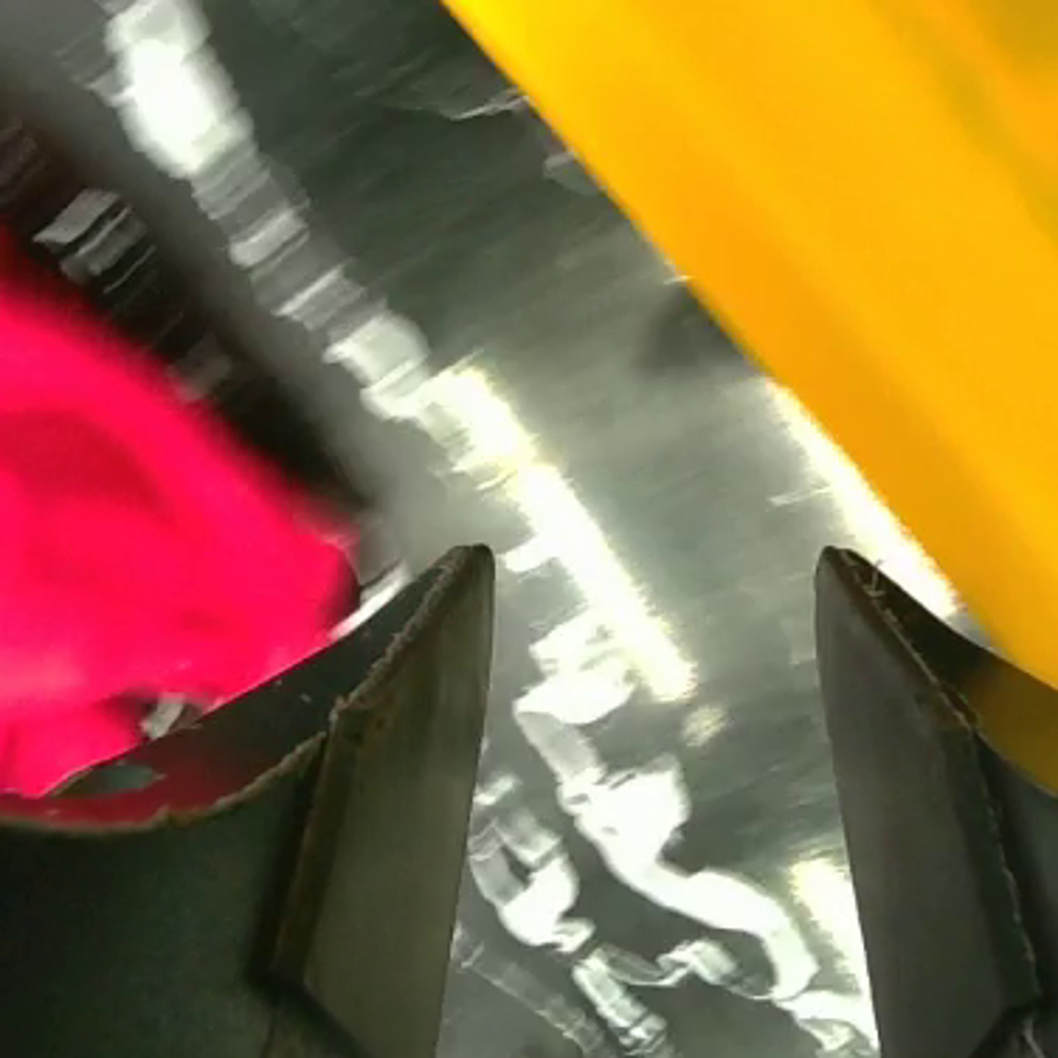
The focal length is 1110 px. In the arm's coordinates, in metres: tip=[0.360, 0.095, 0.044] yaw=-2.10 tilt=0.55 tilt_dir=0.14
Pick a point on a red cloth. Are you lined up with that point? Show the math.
Red cloth: at (12, 541)
Going straight down, the gripper lands at: (728, 469)
Gap right in the picture ≈ -0.122 m
Gap up in the picture ≈ -0.018 m
Picture right, in the arm's axes = (cos(yaw), sin(yaw)) = (cos(-2.10), sin(-2.10)) = (-0.505, -0.863)
Picture up, in the arm's axes = (-sin(yaw), cos(yaw)) = (0.863, -0.505)
Move = gap right × picture right + gap up × picture up = -0.122 × (-0.505, -0.863) + (-0.018) × (0.863, -0.505) = (0.046, 0.114) m
Target = tip + move = (0.360, 0.095) + (0.046, 0.114) = (0.406, 0.209) m
Distance to move = √(0.046² + 0.114²) = 0.123 m
Lined up (within 0.02 m)? 0.123 ≥ 0.02, so no
